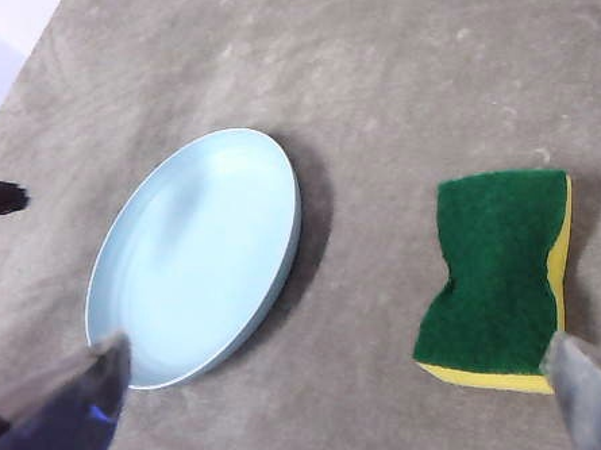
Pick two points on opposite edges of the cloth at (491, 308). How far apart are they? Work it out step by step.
Physical span ≈ 10.3 cm
Endpoints: (482, 386), (509, 171)
Span in pixels = √((509 − 482)² + (386 − 171)²) = 217 px
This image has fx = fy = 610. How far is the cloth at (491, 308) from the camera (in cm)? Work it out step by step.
Depth = focal length × physical span ÷ span in pixels = 610 × 10.3 ÷ 217 = 29.0 cm
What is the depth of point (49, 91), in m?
0.786
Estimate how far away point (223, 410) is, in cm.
38.3
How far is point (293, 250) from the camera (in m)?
0.395
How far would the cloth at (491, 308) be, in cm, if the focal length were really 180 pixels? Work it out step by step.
Depth = focal length × physical span ÷ span in pixels = 180 × 10.3 ÷ 217 = 8.5 cm
